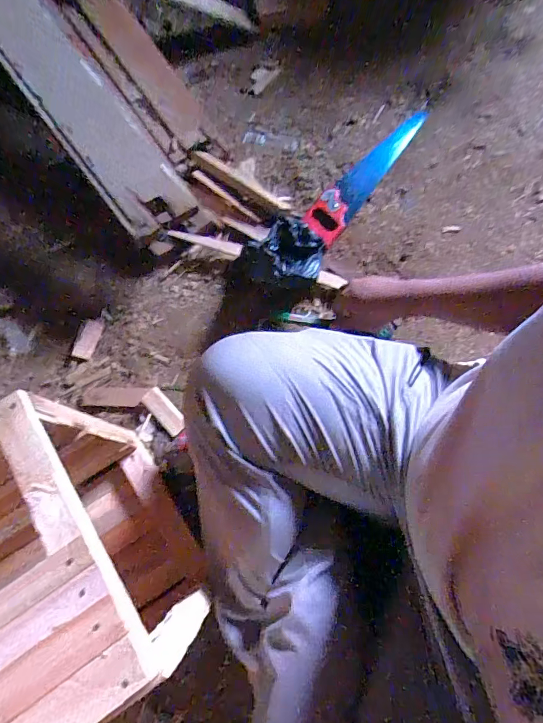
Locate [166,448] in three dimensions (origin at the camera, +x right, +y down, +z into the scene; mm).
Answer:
(-190, 157, 709)

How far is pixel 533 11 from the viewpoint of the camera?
108.3 cm

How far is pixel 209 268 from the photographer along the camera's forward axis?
0.834 meters

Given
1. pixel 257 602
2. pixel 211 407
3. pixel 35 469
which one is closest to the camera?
pixel 35 469

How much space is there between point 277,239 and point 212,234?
0.168 m

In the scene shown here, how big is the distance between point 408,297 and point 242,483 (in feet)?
1.169

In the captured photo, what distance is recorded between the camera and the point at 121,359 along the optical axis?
77.6 cm

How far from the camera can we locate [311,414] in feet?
1.573

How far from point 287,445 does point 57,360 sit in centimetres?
54.5

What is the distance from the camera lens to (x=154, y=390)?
29.13 inches

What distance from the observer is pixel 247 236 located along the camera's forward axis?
85.8 centimetres

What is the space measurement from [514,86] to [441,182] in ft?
1.258

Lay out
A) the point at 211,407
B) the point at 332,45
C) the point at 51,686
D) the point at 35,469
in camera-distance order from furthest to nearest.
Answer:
the point at 332,45, the point at 211,407, the point at 35,469, the point at 51,686

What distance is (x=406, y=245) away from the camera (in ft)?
2.826

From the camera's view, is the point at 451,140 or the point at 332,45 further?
the point at 451,140

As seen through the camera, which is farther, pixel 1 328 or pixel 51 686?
pixel 1 328

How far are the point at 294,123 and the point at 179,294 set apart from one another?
1.889 ft

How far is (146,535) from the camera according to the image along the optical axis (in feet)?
2.134

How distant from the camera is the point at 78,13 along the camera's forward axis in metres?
0.907

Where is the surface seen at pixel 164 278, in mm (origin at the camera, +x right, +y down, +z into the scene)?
(-229, -177, 839)

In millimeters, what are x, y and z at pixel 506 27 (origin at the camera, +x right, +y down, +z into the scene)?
(661, -941, 1103)

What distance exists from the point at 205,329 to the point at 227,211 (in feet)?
0.890

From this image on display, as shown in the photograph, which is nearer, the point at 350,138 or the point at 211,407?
the point at 211,407
